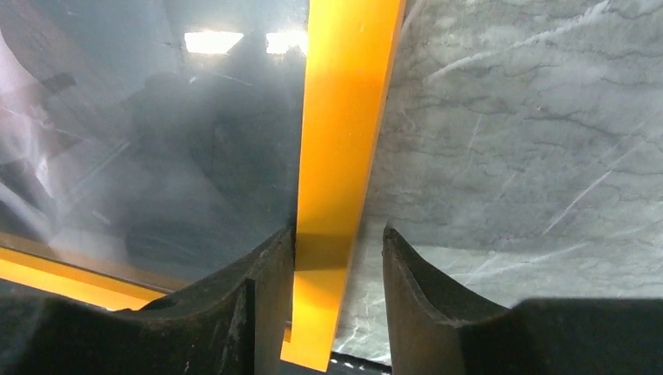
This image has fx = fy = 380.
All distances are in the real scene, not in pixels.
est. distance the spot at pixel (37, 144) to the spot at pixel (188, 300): 13 cm
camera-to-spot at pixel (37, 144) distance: 16 cm
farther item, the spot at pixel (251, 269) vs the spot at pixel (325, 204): The spot at pixel (325, 204)
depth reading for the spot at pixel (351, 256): 15 cm
